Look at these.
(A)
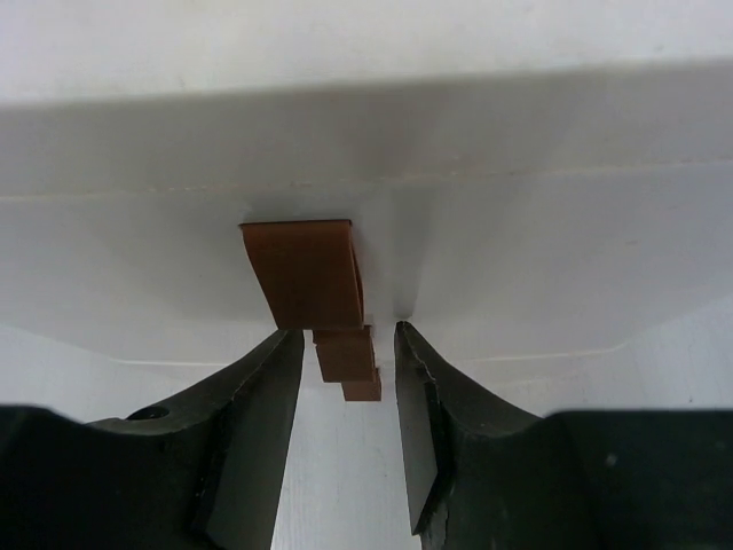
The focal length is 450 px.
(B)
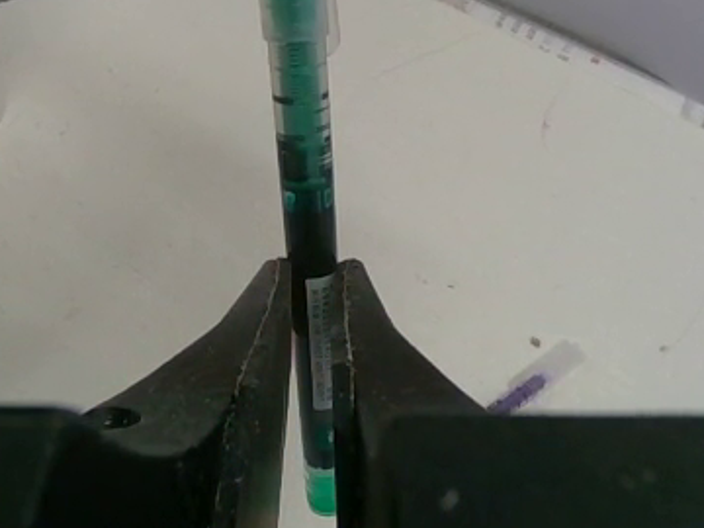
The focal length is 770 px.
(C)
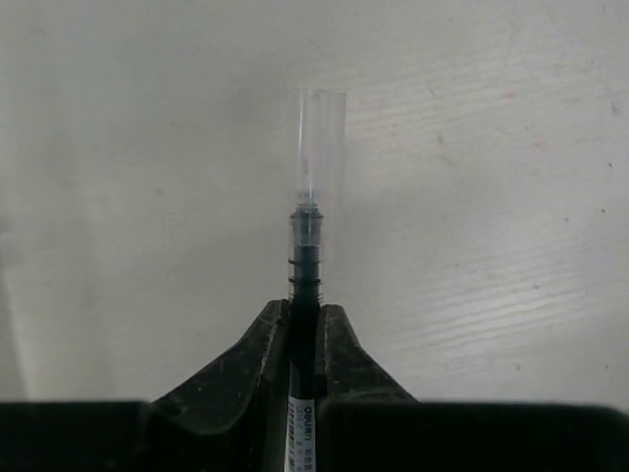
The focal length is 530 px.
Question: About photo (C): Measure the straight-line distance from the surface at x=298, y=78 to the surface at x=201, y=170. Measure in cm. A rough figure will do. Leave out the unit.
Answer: 5

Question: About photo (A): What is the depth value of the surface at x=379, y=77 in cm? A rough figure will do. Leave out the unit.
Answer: 6

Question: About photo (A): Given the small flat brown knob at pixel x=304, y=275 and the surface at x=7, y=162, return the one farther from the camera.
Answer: small flat brown knob at pixel x=304, y=275

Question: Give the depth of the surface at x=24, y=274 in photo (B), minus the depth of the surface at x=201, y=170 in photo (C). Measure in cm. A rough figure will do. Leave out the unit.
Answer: 21

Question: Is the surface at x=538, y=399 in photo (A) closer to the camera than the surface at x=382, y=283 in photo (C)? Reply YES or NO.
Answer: NO

